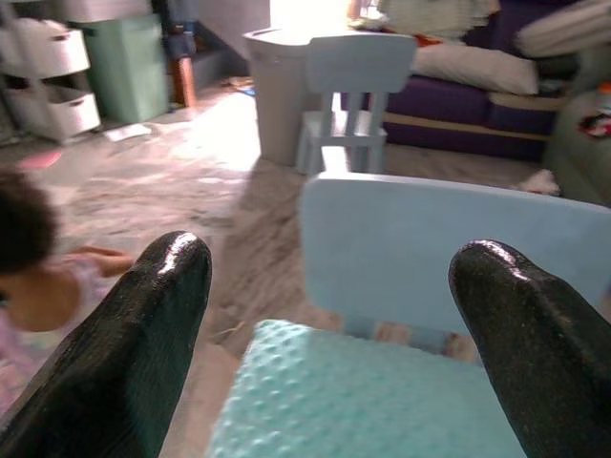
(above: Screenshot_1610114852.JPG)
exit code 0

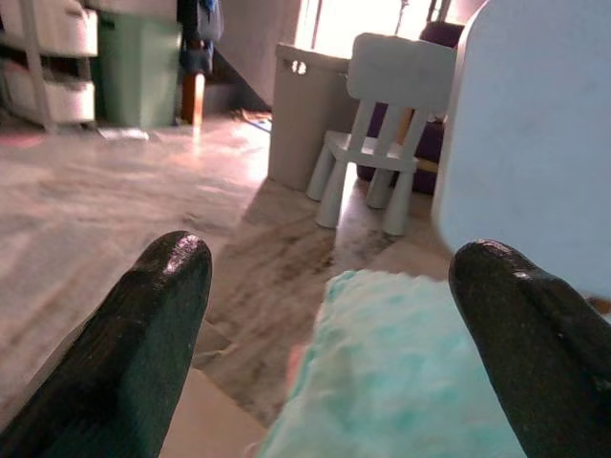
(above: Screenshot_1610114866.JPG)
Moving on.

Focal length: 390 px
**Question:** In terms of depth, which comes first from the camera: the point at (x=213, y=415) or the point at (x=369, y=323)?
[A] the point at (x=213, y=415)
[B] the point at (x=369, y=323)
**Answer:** [B] the point at (x=369, y=323)

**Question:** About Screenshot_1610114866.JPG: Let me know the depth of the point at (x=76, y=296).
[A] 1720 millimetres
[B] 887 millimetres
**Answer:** [B] 887 millimetres

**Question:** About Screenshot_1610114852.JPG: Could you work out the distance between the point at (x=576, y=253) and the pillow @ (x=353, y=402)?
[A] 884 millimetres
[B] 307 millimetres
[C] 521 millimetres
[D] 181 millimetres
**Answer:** [B] 307 millimetres

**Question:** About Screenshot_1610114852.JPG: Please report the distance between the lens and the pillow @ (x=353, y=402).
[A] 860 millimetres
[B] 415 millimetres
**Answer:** [B] 415 millimetres

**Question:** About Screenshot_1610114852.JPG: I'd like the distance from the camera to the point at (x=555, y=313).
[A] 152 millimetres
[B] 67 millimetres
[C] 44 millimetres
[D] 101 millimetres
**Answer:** [B] 67 millimetres

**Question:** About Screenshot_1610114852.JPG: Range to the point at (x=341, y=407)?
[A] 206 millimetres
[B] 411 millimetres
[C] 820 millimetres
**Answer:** [B] 411 millimetres

